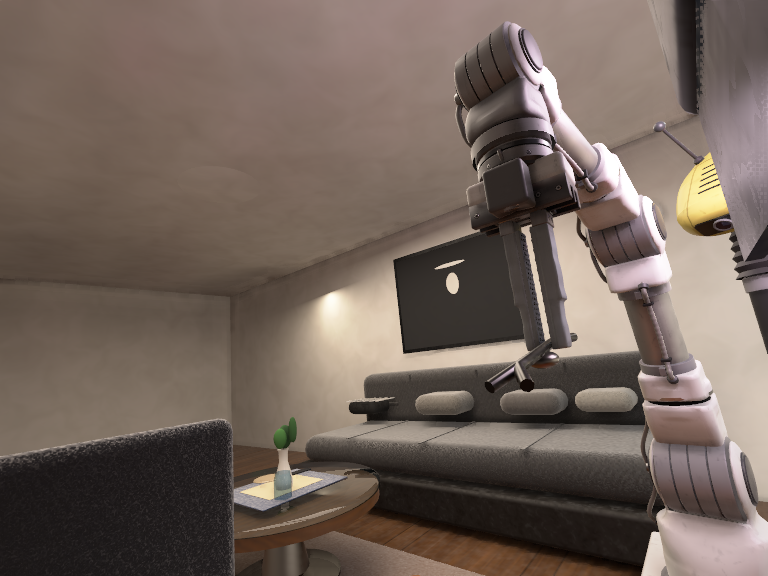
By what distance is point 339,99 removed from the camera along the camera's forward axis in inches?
88.75

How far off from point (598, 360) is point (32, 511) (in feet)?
10.00

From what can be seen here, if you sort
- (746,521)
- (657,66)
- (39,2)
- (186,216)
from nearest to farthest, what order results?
(746,521) → (39,2) → (657,66) → (186,216)

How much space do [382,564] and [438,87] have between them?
9.154 ft

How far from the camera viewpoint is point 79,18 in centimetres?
161.6

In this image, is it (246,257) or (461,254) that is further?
(246,257)

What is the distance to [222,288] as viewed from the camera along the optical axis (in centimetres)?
648.2

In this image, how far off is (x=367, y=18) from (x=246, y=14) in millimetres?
551

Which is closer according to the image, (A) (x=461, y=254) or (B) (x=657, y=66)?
(B) (x=657, y=66)

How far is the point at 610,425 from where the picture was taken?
263.5 cm

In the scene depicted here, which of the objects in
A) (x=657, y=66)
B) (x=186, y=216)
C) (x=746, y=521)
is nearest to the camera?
(x=746, y=521)

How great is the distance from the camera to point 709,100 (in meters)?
0.21

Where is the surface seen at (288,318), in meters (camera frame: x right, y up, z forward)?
(-1.520, -0.485, 5.881)

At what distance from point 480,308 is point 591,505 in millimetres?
2063

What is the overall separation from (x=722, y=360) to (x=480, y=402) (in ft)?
5.69

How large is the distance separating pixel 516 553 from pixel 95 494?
7.095ft

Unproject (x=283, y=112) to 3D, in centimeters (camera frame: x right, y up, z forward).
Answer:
(-63.0, 110.0, 231.7)

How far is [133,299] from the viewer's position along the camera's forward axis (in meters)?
5.92

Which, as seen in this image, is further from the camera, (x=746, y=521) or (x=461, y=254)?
(x=461, y=254)

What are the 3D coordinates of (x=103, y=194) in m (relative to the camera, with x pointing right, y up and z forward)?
(-2.318, 0.773, 3.054)

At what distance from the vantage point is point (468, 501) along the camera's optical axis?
2299 millimetres

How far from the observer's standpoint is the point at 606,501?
6.391 feet

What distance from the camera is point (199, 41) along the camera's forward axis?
5.843ft
